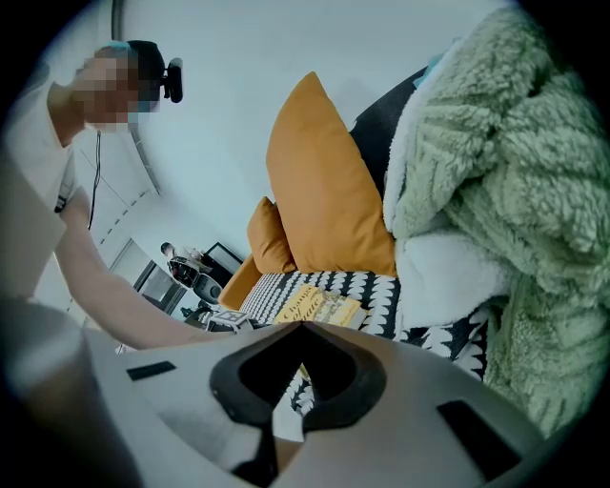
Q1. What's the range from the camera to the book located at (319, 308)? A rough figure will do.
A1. 29 cm

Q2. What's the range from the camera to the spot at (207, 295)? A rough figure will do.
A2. 132 cm

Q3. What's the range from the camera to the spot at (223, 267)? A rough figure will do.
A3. 178 cm

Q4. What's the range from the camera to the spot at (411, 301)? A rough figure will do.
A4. 17 cm

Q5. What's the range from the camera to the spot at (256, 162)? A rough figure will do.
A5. 62 cm

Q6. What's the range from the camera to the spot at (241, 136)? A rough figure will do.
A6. 53 cm

